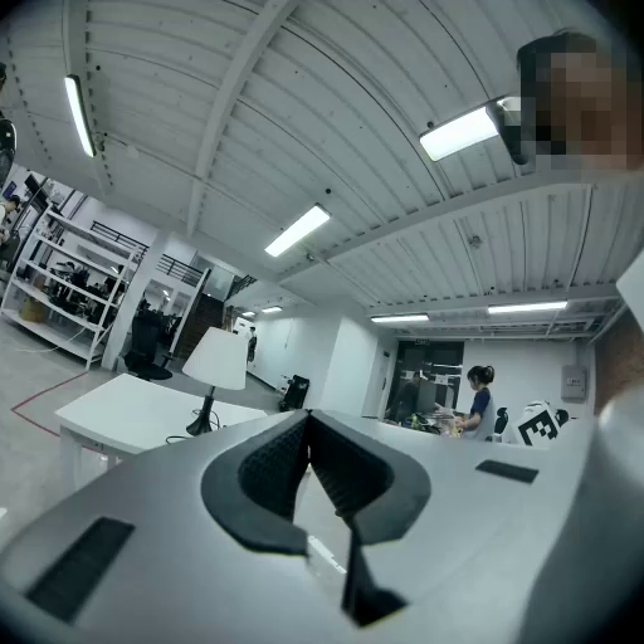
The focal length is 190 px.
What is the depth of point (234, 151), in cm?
154.0
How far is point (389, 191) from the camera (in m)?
1.593
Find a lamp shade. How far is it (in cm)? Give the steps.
Location: (216, 362)
Opposite edges: (211, 384), (228, 332)
Span in the image = √((228 − 211)² + (384 − 332)²) = 55 px
Physical span ≈ 17.0 cm
Depth = focal length × physical span ÷ span in the image = 190 × 17.0 ÷ 55 = 58.7 cm
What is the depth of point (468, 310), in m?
2.635
